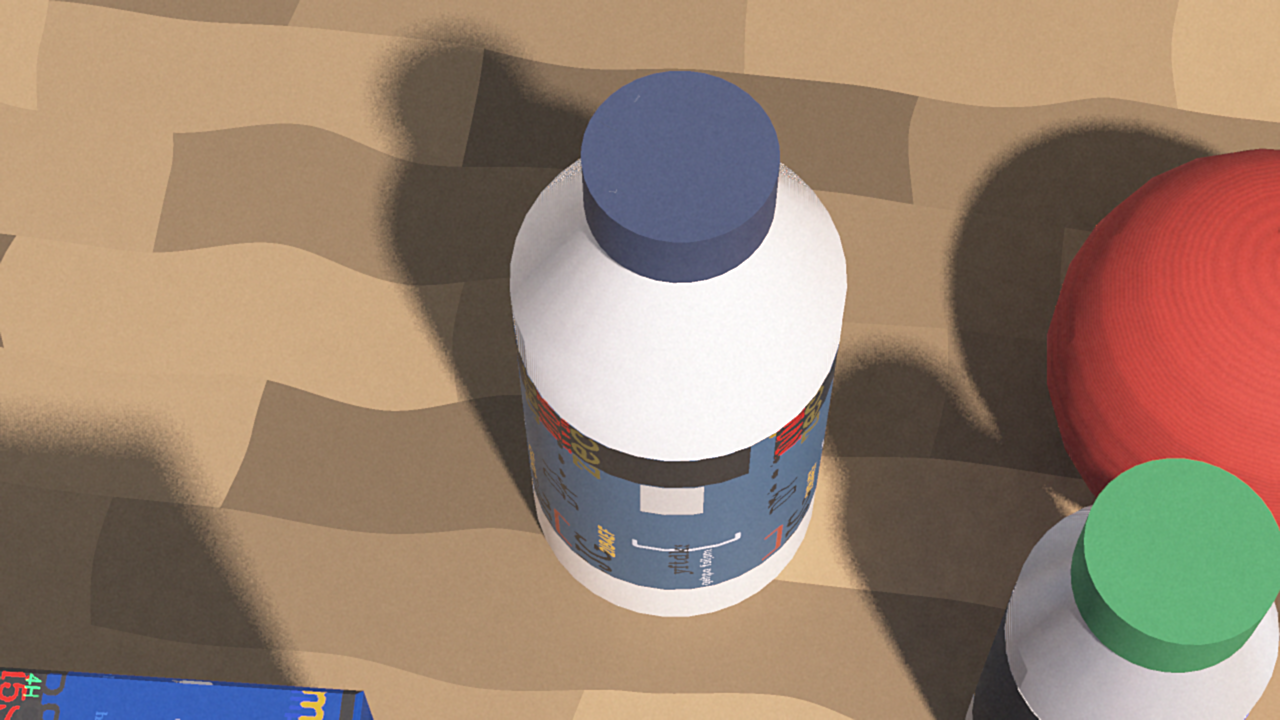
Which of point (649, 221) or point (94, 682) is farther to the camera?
point (649, 221)

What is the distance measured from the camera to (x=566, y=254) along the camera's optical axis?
1.248ft

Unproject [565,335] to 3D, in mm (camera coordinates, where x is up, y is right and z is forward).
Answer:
(4, -12, 383)

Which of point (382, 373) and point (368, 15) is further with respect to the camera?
point (368, 15)

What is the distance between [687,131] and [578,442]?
6.5cm

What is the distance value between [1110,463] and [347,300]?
0.527 ft

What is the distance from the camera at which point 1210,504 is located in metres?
0.364

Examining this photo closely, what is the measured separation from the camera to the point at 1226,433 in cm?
41.3

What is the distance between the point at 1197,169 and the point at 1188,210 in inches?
0.55

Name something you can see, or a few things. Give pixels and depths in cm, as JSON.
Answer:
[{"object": "bottle", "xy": [676, 348], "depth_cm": 37.6}]

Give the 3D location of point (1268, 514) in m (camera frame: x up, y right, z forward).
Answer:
(-0.023, 0.095, 0.363)

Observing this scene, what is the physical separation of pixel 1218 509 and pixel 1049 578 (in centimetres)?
3.1

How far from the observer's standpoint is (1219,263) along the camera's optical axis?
1.366ft

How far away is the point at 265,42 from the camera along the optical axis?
20.54 inches

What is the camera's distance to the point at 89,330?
49.2cm

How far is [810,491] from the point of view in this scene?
44.8 cm

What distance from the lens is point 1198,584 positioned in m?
0.358

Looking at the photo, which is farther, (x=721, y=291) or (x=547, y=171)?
(x=547, y=171)
